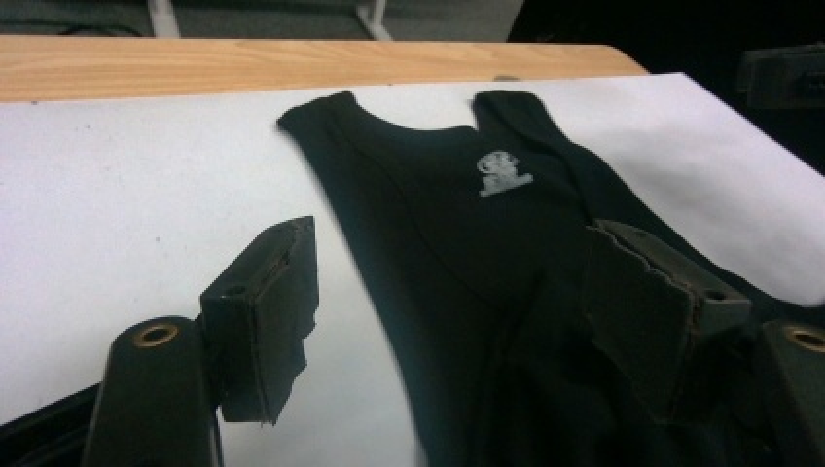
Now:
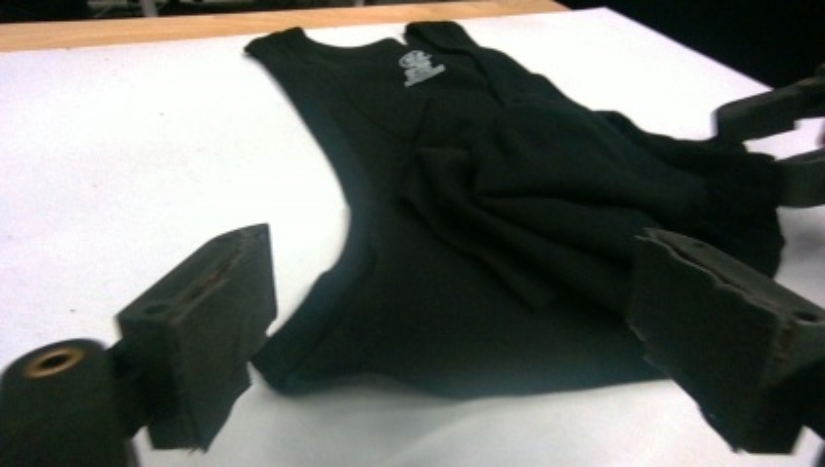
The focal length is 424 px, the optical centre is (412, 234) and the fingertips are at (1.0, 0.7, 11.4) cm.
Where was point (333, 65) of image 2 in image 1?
[391, 156]
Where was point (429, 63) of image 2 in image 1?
[513, 170]
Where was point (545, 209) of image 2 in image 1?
out of view
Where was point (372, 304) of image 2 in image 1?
out of view
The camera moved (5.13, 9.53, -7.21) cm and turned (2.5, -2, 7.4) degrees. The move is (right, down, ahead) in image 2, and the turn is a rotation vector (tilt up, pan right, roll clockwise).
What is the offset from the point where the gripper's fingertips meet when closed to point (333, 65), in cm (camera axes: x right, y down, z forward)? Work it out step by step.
Same point in image 1: (391, 156)
Lens distortion: small
With the camera's turn undone = (391, 156) rotated by (-2.5, 2, -7.4) degrees = (397, 177)
Parallax in y = 177 - 65 = 112 px
Pixels from centre = 177 - 234 = -57 px
Depth = (focal length * move down - pixels from centre * move ahead) / parallax = (424 * 9.53 - (-57) * (-7.21)) / 112 = (4040.72 - 410.97) / 112 = 3629.75 / 112 = 32.4 cm
Right of the camera = (x - centre x) * depth / focal length = (333 - 412) * 32.4 / 424 = -6.0 cm
Down from the camera = (y - centre y) * depth / focal length = (65 - 234) * 32.4 / 424 = -12.9 cm
From the fingertips = (right, down, depth) - fingertips = (-6.0, -12.9, 32.4) - (1.0, 0.7, 11.4) = (-7.0, -13.6, 21.0) cm
Between the fingers? no
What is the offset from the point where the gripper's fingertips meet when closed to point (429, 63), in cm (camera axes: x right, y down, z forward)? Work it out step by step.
Same point in image 1: (513, 170)
Lens distortion: small
With the camera's turn undone = (513, 170) rotated by (-2.5, 2, -7.4) degrees = (520, 175)
Parallax in y = 175 - 63 = 112 px
Pixels from centre = 175 - 234 = -59 px
Depth = (focal length * move down - pixels from centre * move ahead) / parallax = (424 * 9.53 - (-59) * (-7.21)) / 112 = (4040.72 - 425.39) / 112 = 3615.33 / 112 = 32.3 cm
Right of the camera = (x - centre x) * depth / focal length = (429 - 412) * 32.3 / 424 = 1.3 cm
Down from the camera = (y - centre y) * depth / focal length = (63 - 234) * 32.3 / 424 = -13.0 cm
From the fingertips = (right, down, depth) - fingertips = (1.3, -13.0, 32.3) - (1.0, 0.7, 11.4) = (0.3, -13.7, 20.9) cm
Between the fingers? no
